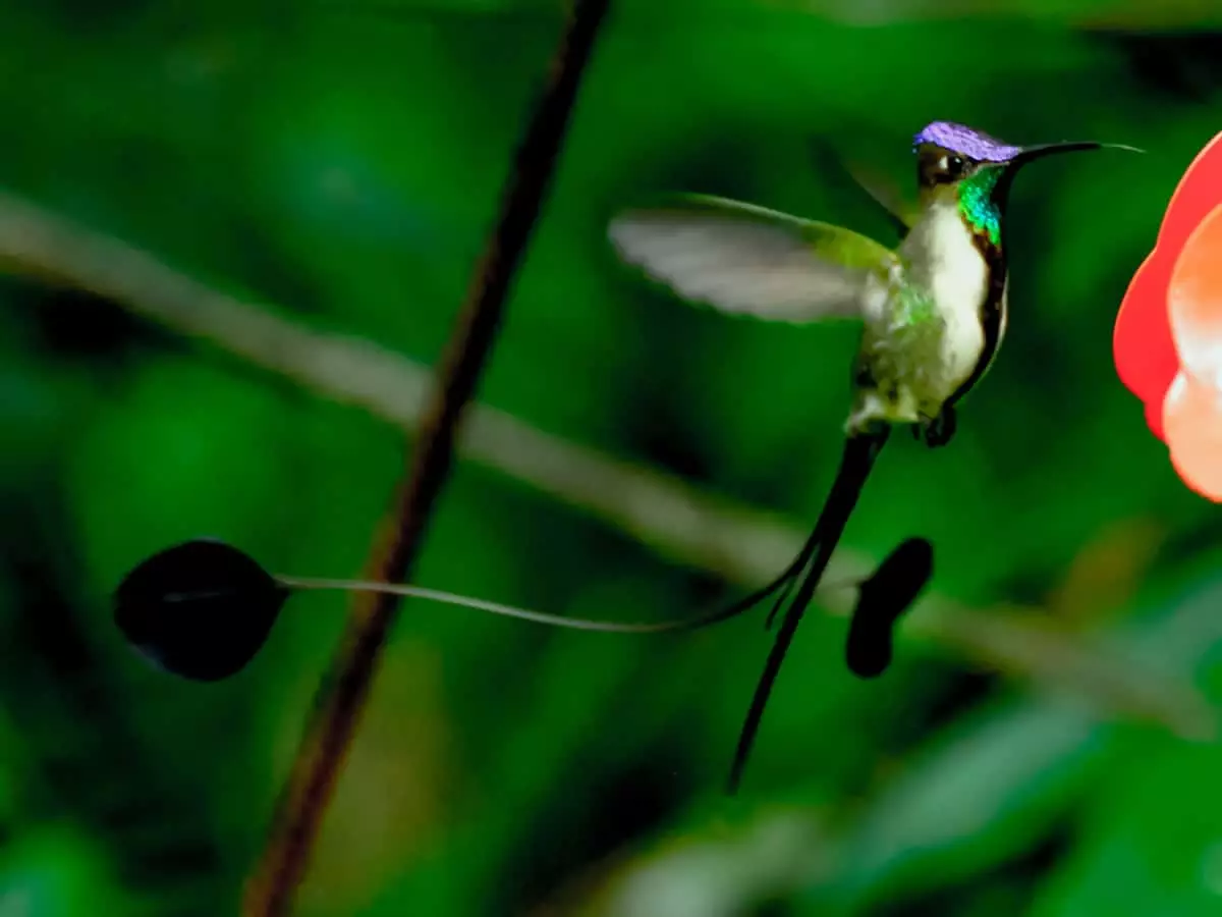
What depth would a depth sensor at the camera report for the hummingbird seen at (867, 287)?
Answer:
Roughly 0.353 meters
